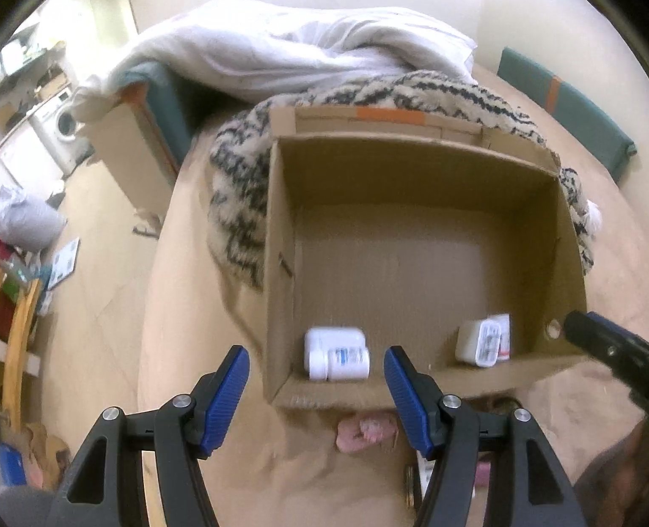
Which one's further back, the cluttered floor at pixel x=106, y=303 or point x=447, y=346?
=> The cluttered floor at pixel x=106, y=303.
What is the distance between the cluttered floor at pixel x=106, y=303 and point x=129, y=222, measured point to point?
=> ~0.431 meters.
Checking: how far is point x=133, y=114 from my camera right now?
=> ~0.324 meters.
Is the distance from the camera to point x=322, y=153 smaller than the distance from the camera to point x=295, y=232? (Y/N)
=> Y.
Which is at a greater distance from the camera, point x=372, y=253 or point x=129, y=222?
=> Point x=129, y=222.
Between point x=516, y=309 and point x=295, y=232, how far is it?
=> ~0.271 meters.
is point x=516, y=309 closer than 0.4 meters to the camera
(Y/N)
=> Y.
